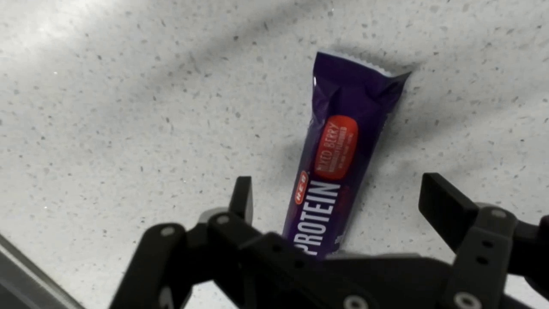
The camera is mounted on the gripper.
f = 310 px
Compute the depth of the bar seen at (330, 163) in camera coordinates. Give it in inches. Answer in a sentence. The bar seen at (330, 163) has a depth from the camera of 6.6 inches.
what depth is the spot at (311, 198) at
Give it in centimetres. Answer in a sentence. The distance between the lens and the spot at (311, 198) is 18.1 centimetres.
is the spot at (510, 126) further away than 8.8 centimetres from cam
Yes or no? Yes
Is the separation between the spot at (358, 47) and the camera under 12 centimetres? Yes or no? No
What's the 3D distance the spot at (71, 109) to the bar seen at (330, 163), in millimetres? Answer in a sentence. In the real scene, the spot at (71, 109) and the bar seen at (330, 163) are separated by 151 millimetres, point to point.
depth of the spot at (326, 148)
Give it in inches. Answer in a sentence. The spot at (326, 148) sits 6.5 inches from the camera.
